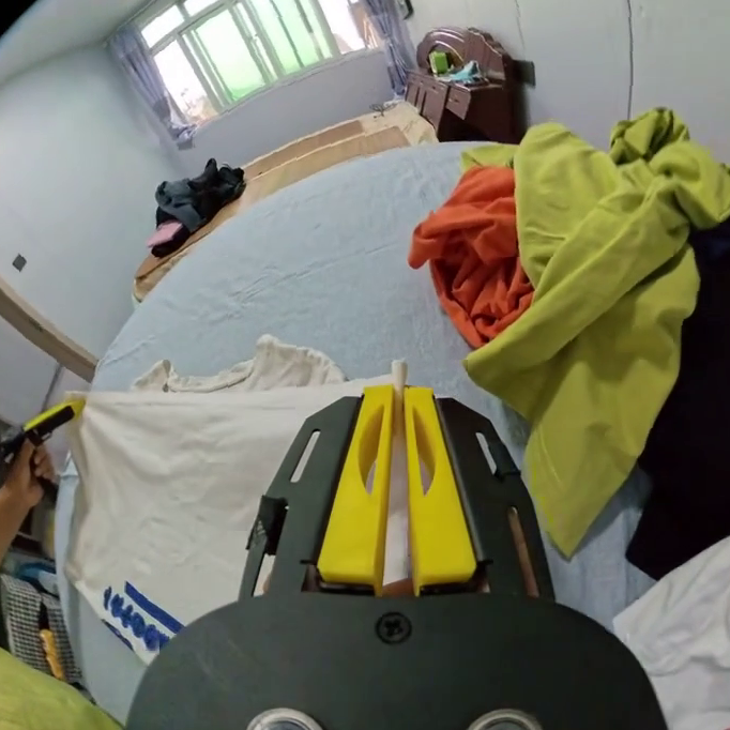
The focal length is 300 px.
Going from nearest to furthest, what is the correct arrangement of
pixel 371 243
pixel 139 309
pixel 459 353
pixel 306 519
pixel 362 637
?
pixel 362 637 → pixel 306 519 → pixel 459 353 → pixel 371 243 → pixel 139 309

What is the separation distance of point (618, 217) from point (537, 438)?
16.4 cm

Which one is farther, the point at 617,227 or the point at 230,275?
the point at 230,275

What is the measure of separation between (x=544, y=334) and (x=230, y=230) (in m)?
0.729

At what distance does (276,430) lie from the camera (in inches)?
9.14

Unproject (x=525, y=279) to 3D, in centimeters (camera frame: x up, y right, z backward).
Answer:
(6.9, 12.0, -20.5)

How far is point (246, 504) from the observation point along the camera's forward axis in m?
0.204

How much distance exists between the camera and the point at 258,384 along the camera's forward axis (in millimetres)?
336

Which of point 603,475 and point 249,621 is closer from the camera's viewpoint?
point 249,621

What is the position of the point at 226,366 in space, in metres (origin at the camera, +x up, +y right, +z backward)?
(0.001, -0.184, -0.378)

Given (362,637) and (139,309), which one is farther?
(139,309)

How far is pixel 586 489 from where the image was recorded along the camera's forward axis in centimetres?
14.3

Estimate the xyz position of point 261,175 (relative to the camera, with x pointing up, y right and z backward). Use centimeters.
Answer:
(124.3, -69.5, -172.0)

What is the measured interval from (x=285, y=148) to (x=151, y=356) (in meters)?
2.214

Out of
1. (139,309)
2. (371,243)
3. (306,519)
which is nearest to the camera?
(306,519)

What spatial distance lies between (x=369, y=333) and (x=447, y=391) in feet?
0.361

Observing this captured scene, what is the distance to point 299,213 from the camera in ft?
1.835

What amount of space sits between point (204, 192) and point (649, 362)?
2108 mm

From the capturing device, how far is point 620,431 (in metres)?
0.138

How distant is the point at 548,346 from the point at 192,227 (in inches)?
76.16

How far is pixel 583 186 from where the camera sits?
18.9cm

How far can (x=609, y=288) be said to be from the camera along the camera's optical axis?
0.130 meters

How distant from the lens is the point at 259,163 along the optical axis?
76.61 inches
